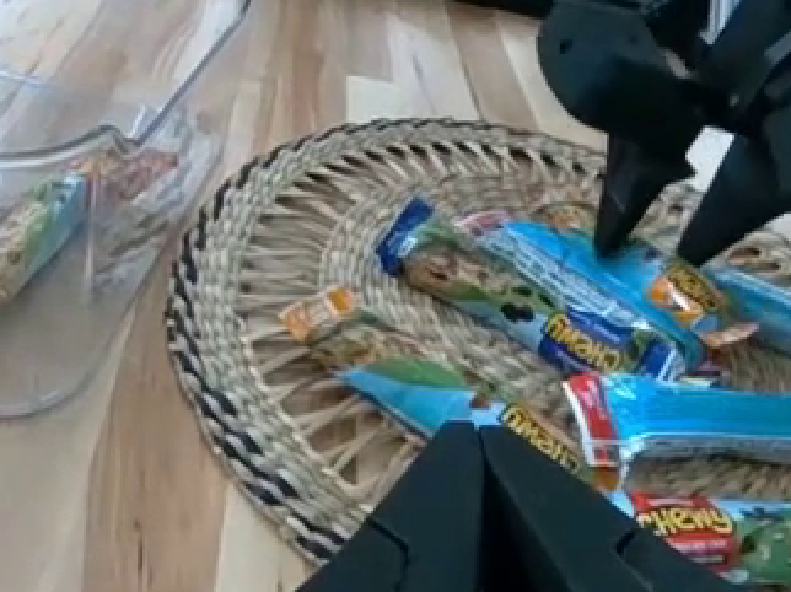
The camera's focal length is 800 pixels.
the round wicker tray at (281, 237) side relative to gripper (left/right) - left
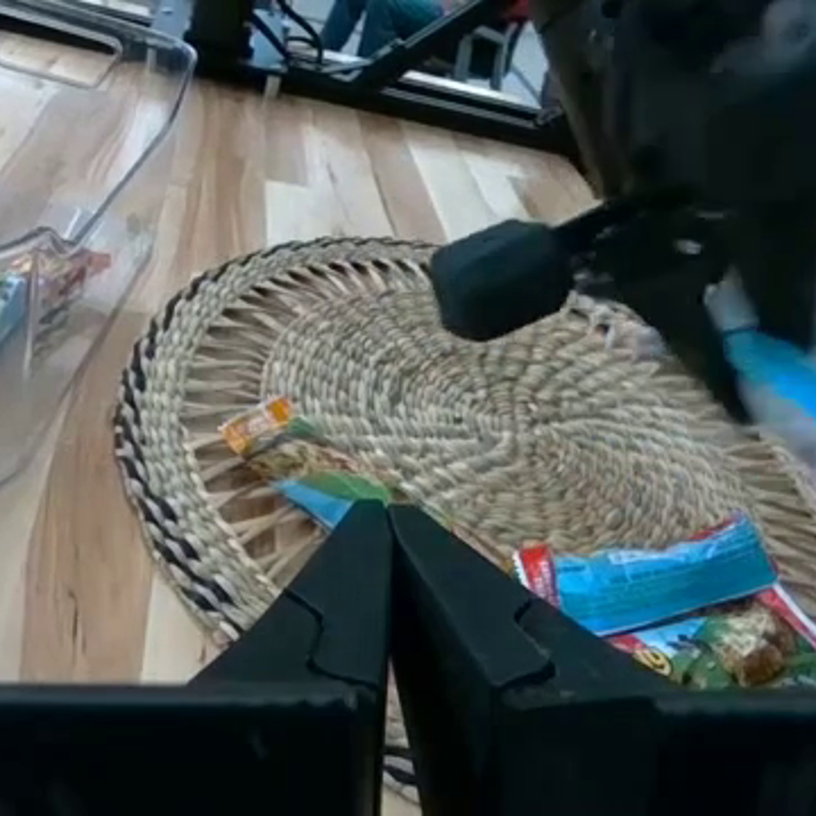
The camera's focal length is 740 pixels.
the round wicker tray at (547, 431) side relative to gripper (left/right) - right
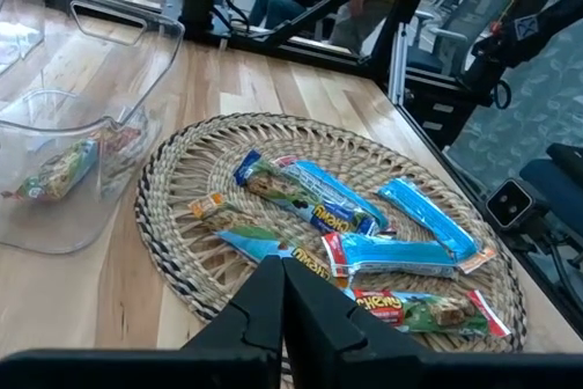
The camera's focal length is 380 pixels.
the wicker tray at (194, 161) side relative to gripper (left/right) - left
